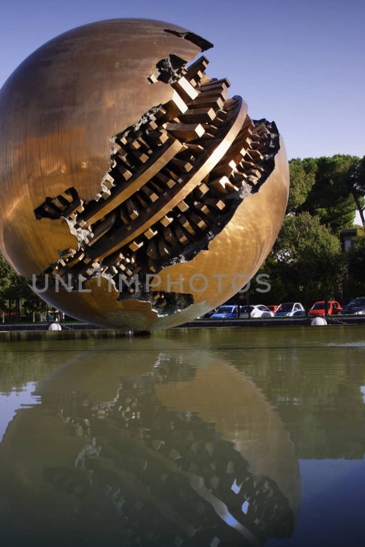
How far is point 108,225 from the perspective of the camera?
943 centimetres

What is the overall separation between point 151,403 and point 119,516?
8.92 feet

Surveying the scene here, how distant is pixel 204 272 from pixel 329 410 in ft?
17.0

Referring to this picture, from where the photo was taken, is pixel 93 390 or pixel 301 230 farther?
pixel 301 230

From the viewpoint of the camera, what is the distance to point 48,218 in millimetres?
9306

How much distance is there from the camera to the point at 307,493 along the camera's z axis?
301 centimetres

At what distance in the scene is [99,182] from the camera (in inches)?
353

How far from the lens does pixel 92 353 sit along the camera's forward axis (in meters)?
11.0

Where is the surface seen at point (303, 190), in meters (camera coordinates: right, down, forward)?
(9.38, -6.47, 48.90)

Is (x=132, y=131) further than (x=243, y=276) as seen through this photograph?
No

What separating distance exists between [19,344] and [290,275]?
26.9 meters

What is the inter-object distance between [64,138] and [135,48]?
1.80m

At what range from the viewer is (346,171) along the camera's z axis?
53.2 meters

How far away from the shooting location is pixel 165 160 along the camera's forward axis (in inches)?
358

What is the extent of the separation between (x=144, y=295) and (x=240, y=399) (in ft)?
15.3

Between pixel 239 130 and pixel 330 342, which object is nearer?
pixel 239 130

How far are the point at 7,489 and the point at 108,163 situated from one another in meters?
6.41

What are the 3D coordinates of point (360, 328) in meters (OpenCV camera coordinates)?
(5.43, 1.69, 19.30)

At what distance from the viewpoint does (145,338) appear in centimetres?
1575

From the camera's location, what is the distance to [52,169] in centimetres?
906

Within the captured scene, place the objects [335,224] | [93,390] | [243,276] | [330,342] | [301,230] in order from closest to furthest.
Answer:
[93,390] → [243,276] → [330,342] → [301,230] → [335,224]

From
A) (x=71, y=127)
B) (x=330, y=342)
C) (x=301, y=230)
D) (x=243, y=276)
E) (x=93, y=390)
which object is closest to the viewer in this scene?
(x=93, y=390)

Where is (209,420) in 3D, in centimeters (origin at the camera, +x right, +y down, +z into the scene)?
(20, 110, 465)
